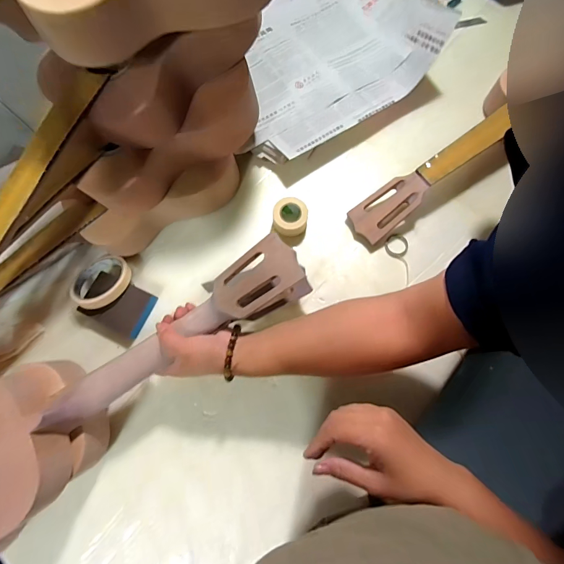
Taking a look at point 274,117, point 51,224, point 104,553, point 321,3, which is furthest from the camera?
point 321,3

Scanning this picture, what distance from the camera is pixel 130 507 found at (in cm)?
50.0

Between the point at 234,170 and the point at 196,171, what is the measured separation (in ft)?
0.245

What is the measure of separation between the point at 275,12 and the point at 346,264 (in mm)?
527

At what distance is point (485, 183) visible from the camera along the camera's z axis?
538mm

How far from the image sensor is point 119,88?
406 millimetres

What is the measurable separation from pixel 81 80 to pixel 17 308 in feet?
1.215

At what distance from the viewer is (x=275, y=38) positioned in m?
0.649

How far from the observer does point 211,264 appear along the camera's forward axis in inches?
23.03

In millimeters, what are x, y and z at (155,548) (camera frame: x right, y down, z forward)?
(-158, 328, 490)

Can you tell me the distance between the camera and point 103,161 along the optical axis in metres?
0.474

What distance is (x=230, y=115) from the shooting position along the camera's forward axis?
50.9 cm

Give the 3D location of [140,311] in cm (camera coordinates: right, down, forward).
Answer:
(-21.4, 4.2, 55.3)

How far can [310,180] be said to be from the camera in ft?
1.982

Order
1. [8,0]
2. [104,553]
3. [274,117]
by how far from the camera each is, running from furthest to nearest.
[274,117], [104,553], [8,0]

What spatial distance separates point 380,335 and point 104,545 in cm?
43.4

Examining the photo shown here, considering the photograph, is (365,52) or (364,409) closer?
(364,409)

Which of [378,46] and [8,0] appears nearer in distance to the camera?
[8,0]

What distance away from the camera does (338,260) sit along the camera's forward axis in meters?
0.571

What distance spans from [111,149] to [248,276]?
26.4 centimetres

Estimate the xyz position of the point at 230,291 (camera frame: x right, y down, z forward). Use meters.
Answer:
(-0.061, 0.009, 0.434)

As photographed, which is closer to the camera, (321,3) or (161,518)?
(161,518)

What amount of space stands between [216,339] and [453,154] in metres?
0.451
